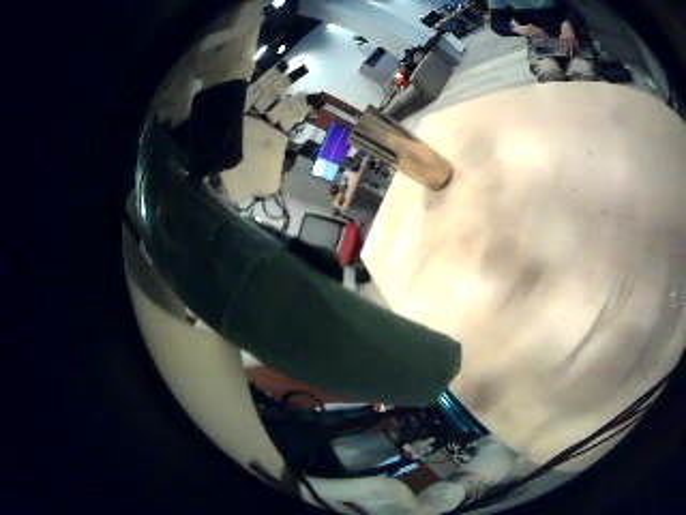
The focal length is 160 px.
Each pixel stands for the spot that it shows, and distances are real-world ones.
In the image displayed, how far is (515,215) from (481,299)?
17.0 cm

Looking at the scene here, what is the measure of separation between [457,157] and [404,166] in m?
0.176

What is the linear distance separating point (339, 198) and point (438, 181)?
1.448 metres

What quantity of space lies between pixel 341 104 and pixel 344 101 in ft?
0.267

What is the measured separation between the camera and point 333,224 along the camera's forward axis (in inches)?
76.01

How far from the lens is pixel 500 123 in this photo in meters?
0.350

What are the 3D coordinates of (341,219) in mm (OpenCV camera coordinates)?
(-913, -88, 1981)

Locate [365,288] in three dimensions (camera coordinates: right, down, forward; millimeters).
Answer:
(-612, 808, 1976)

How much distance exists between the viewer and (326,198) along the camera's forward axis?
2.288m

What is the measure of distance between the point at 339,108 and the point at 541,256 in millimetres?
4464

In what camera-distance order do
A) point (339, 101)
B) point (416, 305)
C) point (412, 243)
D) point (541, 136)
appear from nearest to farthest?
point (541, 136), point (416, 305), point (412, 243), point (339, 101)

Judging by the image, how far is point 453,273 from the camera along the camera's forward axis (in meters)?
0.339

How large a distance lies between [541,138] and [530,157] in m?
0.057

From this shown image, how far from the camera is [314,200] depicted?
7.094 ft

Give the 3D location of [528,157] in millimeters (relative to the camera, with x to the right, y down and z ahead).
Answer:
(243, -144, 273)

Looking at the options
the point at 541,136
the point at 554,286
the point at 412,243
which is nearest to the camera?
the point at 554,286

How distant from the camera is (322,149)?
1.645 m

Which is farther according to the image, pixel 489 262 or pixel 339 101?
pixel 339 101

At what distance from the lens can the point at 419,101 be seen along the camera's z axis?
2515 millimetres

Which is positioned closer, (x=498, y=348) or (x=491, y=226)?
(x=498, y=348)

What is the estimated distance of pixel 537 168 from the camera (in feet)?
0.834

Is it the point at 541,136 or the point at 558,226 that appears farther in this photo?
the point at 541,136

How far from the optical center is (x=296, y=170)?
196.2 cm
